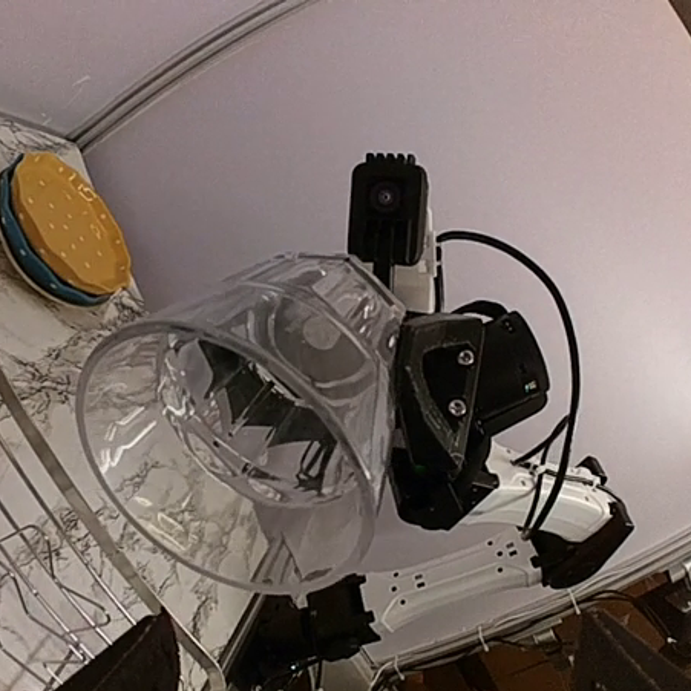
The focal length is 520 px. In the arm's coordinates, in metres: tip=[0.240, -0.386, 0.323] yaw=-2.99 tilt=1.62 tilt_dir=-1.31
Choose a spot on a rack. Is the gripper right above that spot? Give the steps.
Rack: at (0, 581)
Where the gripper would land: left of the image
Gap right in the image: about 0.006 m
Gap up in the image: about 0.159 m
Image right, in the arm's axes = (cos(yaw), sin(yaw)) = (cos(-2.99), sin(-2.99)) = (-0.989, -0.151)
Image up, in the arm's axes = (-sin(yaw), cos(yaw)) = (0.151, -0.989)
Move = gap right * image right + gap up * image up = 0.006 * (-0.989, -0.151) + 0.159 * (0.151, -0.989) = (0.018, -0.158) m
Goal = tip + move = (0.240, -0.386) + (0.018, -0.158) = (0.258, -0.544) m
Distance to move = sqrt(0.018^2 + (-0.158)^2) = 0.159 m
Lined up (within 0.02 m)? 0.159 >= 0.02, so no
